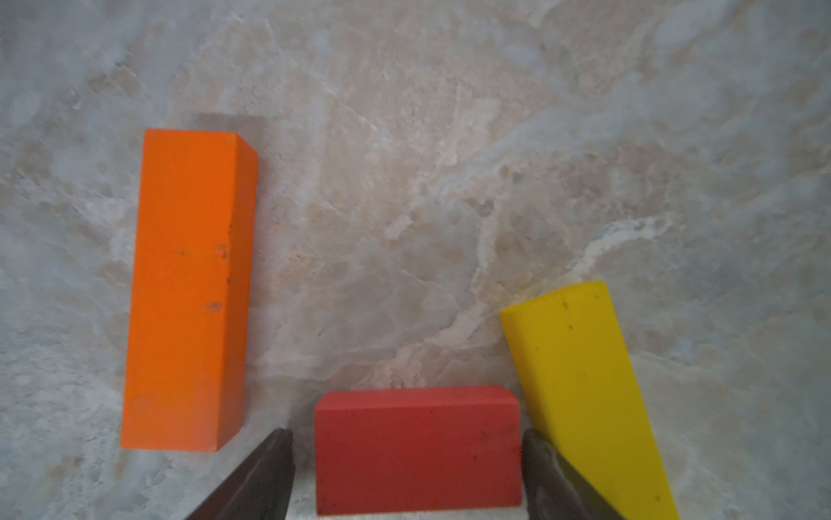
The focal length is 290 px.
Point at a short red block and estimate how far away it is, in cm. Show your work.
Location: (418, 450)
Edges: (315, 454), (520, 445)
Apparent size = sqrt((520 - 315)**2 + (454 - 445)**2) = 205 px
Real size ~ 6.2 cm
Distance = focal length * real size / apparent size = 290 * 6.2 / 205 = 8.8 cm
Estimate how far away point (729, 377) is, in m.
0.103
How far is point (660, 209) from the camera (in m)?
0.105
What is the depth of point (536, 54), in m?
0.106
